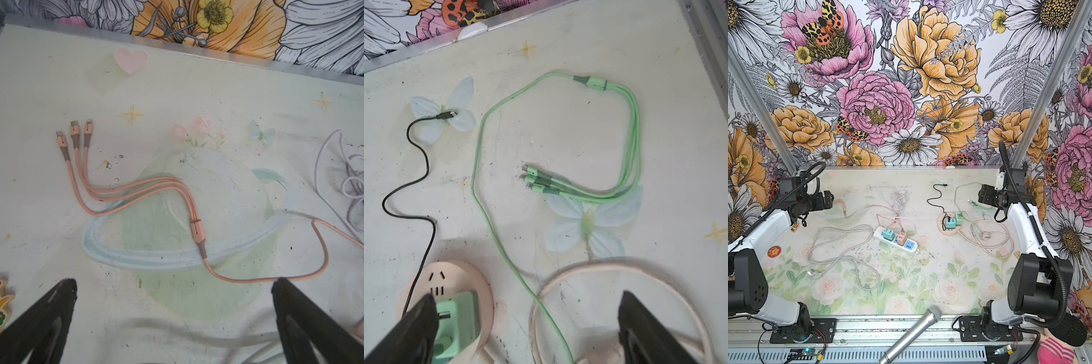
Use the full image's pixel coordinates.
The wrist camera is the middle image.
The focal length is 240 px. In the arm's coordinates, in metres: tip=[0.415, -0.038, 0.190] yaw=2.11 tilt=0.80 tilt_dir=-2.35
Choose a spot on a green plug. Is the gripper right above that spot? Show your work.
Green plug: at (457, 313)
Going straight down, the gripper lands at: (566, 268)
Offset right in the image ≈ -0.084 m
Offset up in the image ≈ -0.028 m
Image right, in the arm's axes = (cos(yaw), sin(yaw)) = (cos(2.11), sin(2.11)) = (-0.513, 0.858)
Image up, in the arm's axes = (-sin(yaw), cos(yaw)) = (-0.858, -0.513)
Move = offset right × image right + offset up × image up = -0.084 × (-0.513, 0.858) + (-0.028) × (-0.858, -0.513) = (0.067, -0.058) m
New position = tip + move = (0.415, -0.038) + (0.067, -0.058) = (0.482, -0.096) m
Length of the move = √(0.067² + (-0.058)²) = 0.089 m
Lined up (within 0.02 m)? 0.089 ≥ 0.02, so no
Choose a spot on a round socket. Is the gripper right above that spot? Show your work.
Round socket: at (449, 273)
Going straight down, the gripper lands at: (566, 268)
Offset right in the image ≈ -0.120 m
Offset up in the image ≈ -0.004 m
Image right, in the arm's axes = (cos(yaw), sin(yaw)) = (cos(2.11), sin(2.11)) = (-0.513, 0.858)
Image up, in the arm's axes = (-sin(yaw), cos(yaw)) = (-0.858, -0.513)
Move = offset right × image right + offset up × image up = -0.120 × (-0.513, 0.858) + (-0.004) × (-0.858, -0.513) = (0.065, -0.101) m
New position = tip + move = (0.415, -0.038) + (0.065, -0.101) = (0.480, -0.139) m
Length of the move = √(0.065² + (-0.101)²) = 0.120 m
Lined up (within 0.02 m)? 0.120 ≥ 0.02, so no
